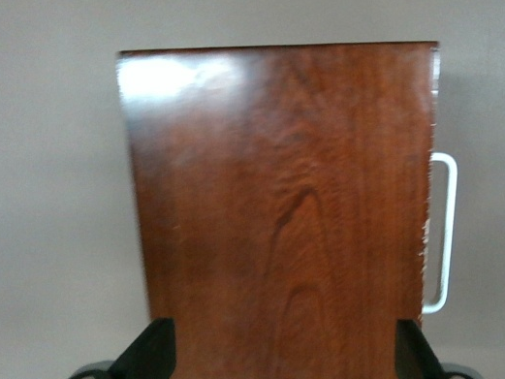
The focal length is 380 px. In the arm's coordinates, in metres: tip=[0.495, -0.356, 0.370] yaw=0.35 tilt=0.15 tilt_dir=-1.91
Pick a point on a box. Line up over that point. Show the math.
Box: pixel (286, 221)
Spot straight below the gripper: (314, 230)
Error right in the picture ~ -0.024 m
Error up in the picture ~ 0.008 m
Picture right, in the arm's axes = (cos(yaw), sin(yaw)) = (cos(0.35), sin(0.35)) = (0.939, 0.343)
Picture up, in the arm's axes = (-sin(yaw), cos(yaw)) = (-0.343, 0.939)
Move = error right * picture right + error up * picture up = -0.024 * (0.939, 0.343) + 0.008 * (-0.343, 0.939) = (-0.025, -0.001) m
Goal = tip + move = (0.495, -0.356) + (-0.025, -0.001) = (0.470, -0.357) m
Length of the move = sqrt((-0.025)**2 + (-0.001)**2) = 0.025 m
Lined up already (within 0.02 m)? 0.025 >= 0.02, so no
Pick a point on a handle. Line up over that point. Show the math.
Handle: pixel (449, 232)
Spot straight below the gripper: (314, 230)
Error right in the picture ~ 0.173 m
Error up in the picture ~ -0.065 m
Picture right, in the arm's axes = (cos(yaw), sin(yaw)) = (cos(0.35), sin(0.35)) = (0.939, 0.343)
Picture up, in the arm's axes = (-sin(yaw), cos(yaw)) = (-0.343, 0.939)
Move = error right * picture right + error up * picture up = 0.173 * (0.939, 0.343) + (-0.065) * (-0.343, 0.939) = (0.185, -0.002) m
Goal = tip + move = (0.495, -0.356) + (0.185, -0.002) = (0.680, -0.358) m
Length of the move = sqrt(0.185**2 + (-0.002)**2) = 0.185 m
Lined up already (within 0.02 m)? 0.185 >= 0.02, so no
